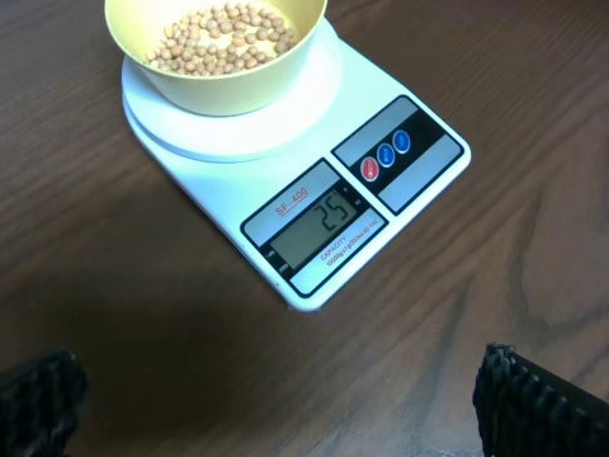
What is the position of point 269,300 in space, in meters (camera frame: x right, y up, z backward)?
(-0.020, -0.041, -0.233)

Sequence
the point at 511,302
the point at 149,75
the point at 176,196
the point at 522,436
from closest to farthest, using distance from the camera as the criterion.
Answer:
the point at 522,436, the point at 149,75, the point at 511,302, the point at 176,196

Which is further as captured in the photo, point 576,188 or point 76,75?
point 76,75

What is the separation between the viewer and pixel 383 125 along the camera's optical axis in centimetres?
26.1

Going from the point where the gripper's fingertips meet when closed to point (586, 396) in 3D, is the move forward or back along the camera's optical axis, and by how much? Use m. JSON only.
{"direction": "back", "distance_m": 0.021}

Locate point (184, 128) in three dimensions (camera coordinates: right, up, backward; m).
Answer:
(-0.072, 0.059, -0.242)

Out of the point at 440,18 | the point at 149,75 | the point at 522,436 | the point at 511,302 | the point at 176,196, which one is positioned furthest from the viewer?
the point at 440,18

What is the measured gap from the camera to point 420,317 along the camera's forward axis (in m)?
0.232

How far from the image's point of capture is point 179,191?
10.25 inches

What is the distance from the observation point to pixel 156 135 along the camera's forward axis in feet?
0.794

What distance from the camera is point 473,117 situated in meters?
0.292

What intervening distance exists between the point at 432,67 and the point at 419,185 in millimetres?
115

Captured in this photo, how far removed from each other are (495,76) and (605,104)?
0.077 m

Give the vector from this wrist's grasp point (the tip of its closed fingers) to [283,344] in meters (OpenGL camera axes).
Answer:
(-0.006, -0.029, -0.128)

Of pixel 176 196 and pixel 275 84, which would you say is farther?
pixel 176 196

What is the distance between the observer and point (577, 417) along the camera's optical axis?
69 millimetres

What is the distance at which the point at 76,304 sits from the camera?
0.748 feet

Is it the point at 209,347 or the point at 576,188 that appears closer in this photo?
the point at 209,347

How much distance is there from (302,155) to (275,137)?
1.9 cm

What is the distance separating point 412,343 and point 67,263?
20.4cm

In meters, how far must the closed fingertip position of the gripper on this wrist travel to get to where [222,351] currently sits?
0.135

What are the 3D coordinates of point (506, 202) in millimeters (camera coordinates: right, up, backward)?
(127, 16, -264)

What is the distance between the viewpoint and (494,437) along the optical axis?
9.1 cm

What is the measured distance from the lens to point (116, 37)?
201 mm

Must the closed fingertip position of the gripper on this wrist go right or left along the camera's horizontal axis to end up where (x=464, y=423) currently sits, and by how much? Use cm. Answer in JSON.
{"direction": "right", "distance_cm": 8.6}

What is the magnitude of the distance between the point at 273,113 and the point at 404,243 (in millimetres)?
110

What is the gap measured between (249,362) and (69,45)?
0.282 meters
